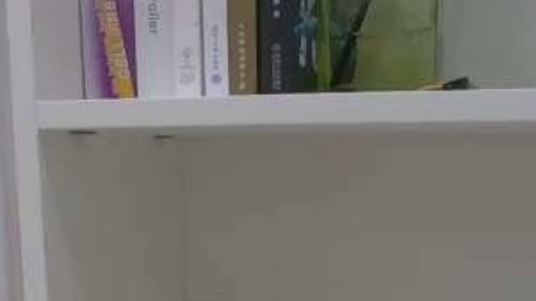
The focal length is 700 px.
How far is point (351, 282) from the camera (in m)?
0.674
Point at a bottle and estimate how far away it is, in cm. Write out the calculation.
Position in the image: (380, 24)
Edges: (319, 16), (438, 16)
Apparent span = 438 − 319 = 119 px
Real span ≈ 8.8 cm
Distance = focal length × real span ÷ apparent span = 700 × 8.8 ÷ 119 = 51.8 cm
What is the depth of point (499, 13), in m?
0.612
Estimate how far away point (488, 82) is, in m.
0.622
